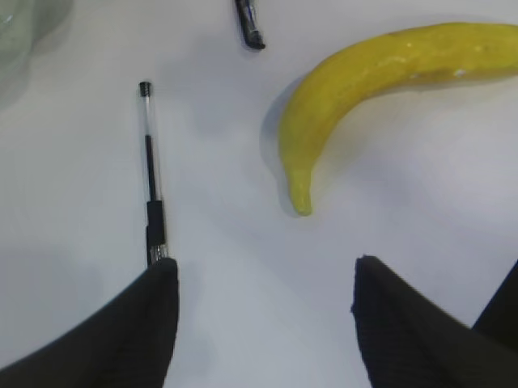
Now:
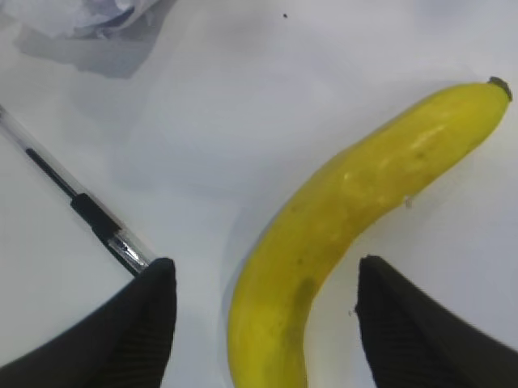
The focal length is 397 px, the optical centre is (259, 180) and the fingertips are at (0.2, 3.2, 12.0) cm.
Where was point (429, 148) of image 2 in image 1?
[495, 46]
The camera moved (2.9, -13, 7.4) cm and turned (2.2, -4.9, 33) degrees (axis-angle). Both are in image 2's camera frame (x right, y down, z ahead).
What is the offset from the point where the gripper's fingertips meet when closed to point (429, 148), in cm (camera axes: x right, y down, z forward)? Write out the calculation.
Match in image 1: (495, 46)
Lens distortion: small
Corrected for the turn = (495, 46) rotated by (-2.2, 4.9, -33) degrees = (424, -62)
Disparity in y = -62 − 148 = -210 px
Pixels from centre = -62 − 180 = -242 px
Depth = (focal length × move down − pixels from centre × move ahead) / disparity = (397 × (-13) − (-242) × 7.4) / (-210) = (-5161 − (-1790.8)) / (-210) = -3370.2 / (-210) = 16.0 cm
Right of the camera = (x − centre x) × depth / focal length = (429 − 259) × 16.0 / 397 = 6.9 cm
Down from the camera = (y − centre y) × depth / focal length = (148 − 180) × 16.0 / 397 = -1.3 cm
From the fingertips = (right, down, depth) − fingertips = (6.9, -1.3, 16.0) − (0.2, 3.2, 12.0) = (6.7, -4.5, 4.0) cm
Would the fingertips close on that exact spot? no
